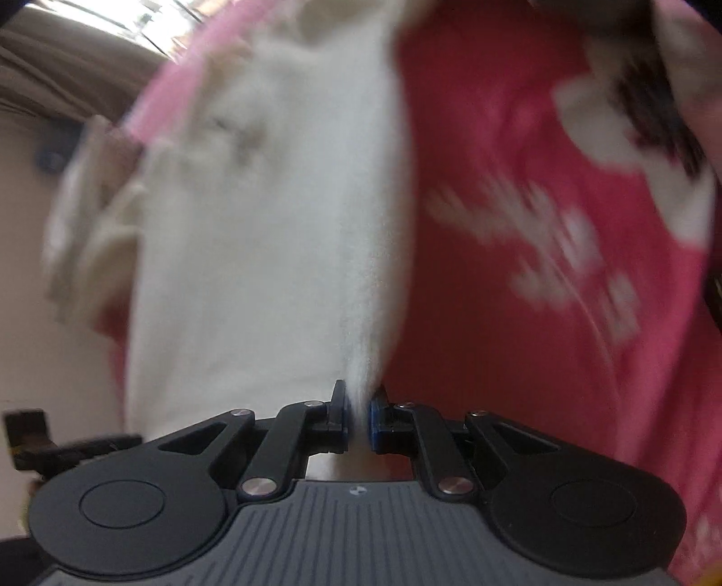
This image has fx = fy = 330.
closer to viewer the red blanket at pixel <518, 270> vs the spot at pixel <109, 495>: the spot at pixel <109, 495>
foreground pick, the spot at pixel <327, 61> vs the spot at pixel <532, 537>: the spot at pixel <532, 537>
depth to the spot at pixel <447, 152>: 9.5 in
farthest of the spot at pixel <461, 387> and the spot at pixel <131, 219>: the spot at pixel <131, 219>
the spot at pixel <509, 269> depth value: 8.6 in
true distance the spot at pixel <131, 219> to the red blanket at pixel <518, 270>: 21.1 in
